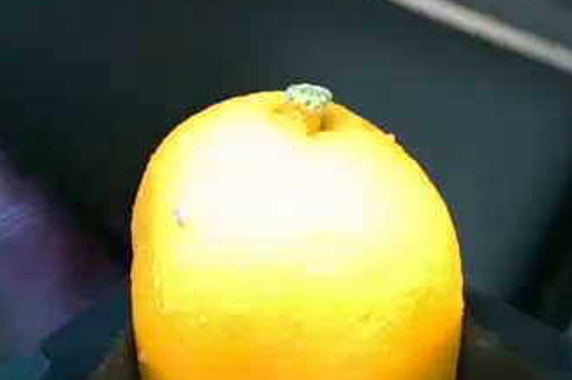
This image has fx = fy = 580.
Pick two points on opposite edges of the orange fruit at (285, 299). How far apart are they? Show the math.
Physical span ≈ 4.7 cm
Edges: (132, 299), (462, 299)
Span in pixels = 462 − 132 = 330 px
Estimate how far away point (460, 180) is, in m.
0.17
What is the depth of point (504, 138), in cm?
16.6
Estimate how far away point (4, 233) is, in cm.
11.2
